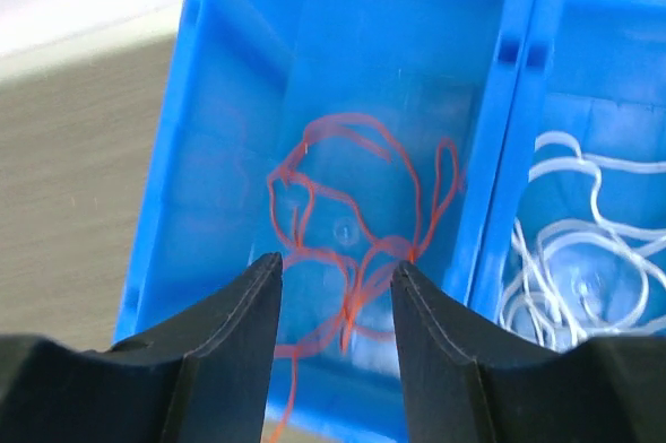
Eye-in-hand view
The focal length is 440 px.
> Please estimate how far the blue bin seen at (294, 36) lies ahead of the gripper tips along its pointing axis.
16.1 cm.
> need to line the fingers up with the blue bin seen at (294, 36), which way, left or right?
Left.
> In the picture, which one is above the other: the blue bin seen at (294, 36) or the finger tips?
The blue bin seen at (294, 36).
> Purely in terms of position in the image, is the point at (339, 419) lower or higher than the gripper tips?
Lower.
